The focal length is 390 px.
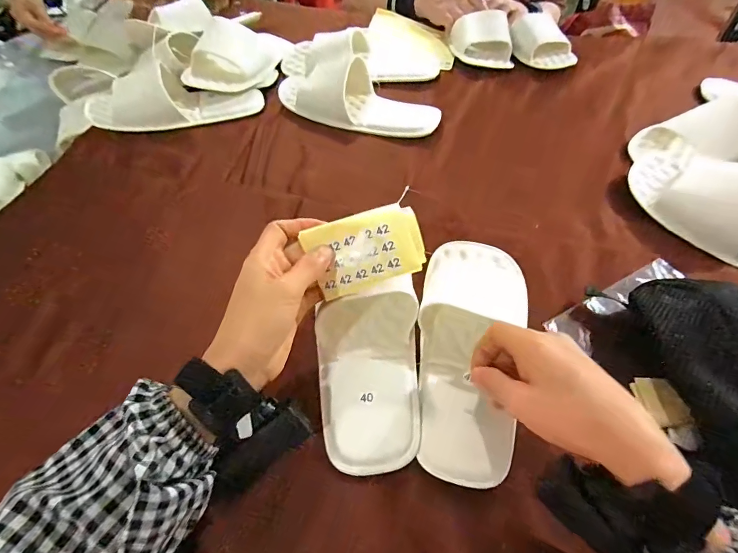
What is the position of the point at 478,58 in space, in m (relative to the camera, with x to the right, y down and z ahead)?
(0.191, -0.374, 0.665)

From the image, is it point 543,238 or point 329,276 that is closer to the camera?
point 329,276

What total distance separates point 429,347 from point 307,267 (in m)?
0.14

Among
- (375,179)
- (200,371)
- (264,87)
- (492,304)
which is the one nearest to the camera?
(200,371)

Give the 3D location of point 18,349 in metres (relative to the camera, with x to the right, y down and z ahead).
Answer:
(-0.484, 0.102, 0.559)

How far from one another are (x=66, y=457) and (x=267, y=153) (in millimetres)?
400

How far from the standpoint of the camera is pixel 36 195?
49.2cm

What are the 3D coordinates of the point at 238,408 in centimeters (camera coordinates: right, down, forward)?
(-8.8, 9.1, 26.7)

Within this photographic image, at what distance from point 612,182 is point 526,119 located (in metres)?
0.17

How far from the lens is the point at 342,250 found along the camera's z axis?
1.035ft

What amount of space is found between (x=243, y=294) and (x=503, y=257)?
26.2 centimetres

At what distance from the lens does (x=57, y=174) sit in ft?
1.71

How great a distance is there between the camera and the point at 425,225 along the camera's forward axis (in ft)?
1.49

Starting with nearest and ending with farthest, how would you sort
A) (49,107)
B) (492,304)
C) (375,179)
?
(492,304), (375,179), (49,107)

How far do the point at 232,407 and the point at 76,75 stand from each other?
0.81m

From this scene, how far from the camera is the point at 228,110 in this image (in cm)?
58.5

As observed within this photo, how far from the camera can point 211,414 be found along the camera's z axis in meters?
0.26

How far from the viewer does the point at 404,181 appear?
0.50 metres

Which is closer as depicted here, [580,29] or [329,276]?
[329,276]

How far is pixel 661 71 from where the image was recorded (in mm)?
651

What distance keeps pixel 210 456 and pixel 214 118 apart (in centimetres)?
48.1

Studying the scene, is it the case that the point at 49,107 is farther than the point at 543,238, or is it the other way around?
the point at 49,107

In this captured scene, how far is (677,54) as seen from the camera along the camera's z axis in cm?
68.7
